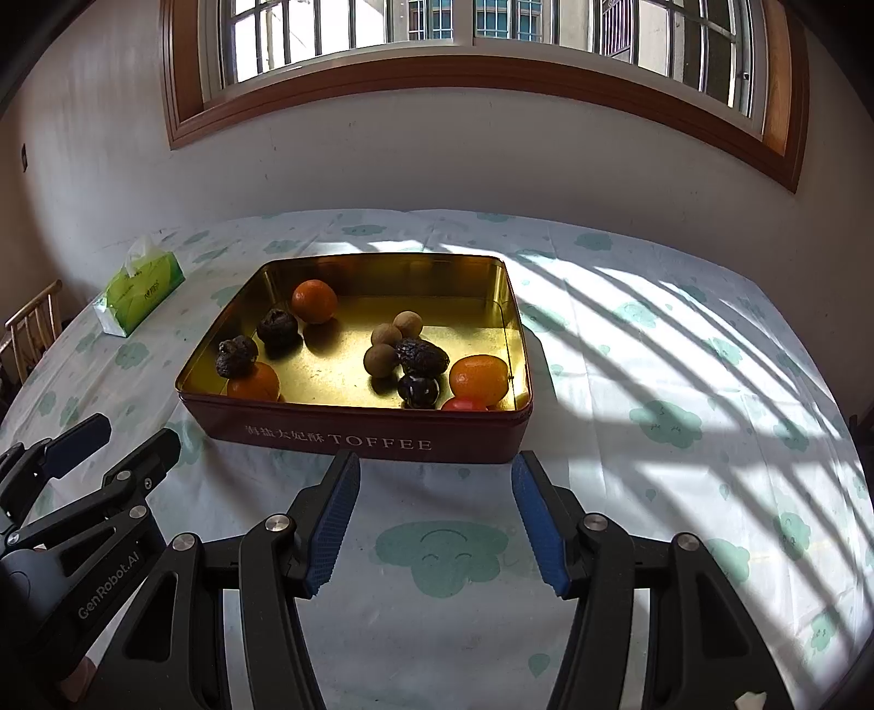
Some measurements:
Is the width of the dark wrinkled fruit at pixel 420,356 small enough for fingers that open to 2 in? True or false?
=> true
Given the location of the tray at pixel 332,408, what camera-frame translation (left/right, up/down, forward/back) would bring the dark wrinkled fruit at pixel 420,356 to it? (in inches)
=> 1.7 in to the left, 1.2 in down and 2.3 in back
